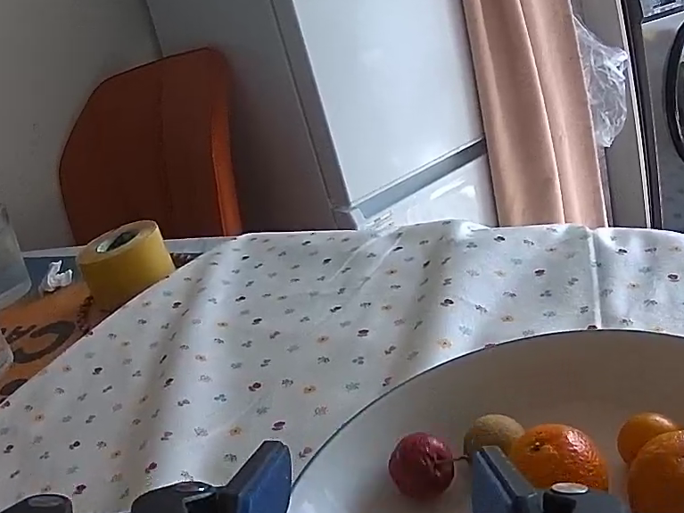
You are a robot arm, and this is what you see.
If I add a logo on one half, which half makes it overlap the yellow tape roll, left or right?

left

Suppose someone mistakenly exchanged the positions of the red apple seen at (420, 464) and the yellow tape roll. Would the yellow tape roll end up on the right or left of the red apple from this camera's view?

right

Sweeping upward from the bottom border of the picture, would the yellow tape roll be reached before the red apple?

no

Which of the yellow tape roll or the red apple has the larger y coordinate if y increases upward in the image?

the yellow tape roll

Suppose you list the objects from nearest to farthest relative to the camera. Is the yellow tape roll listed earlier than the red apple?

no

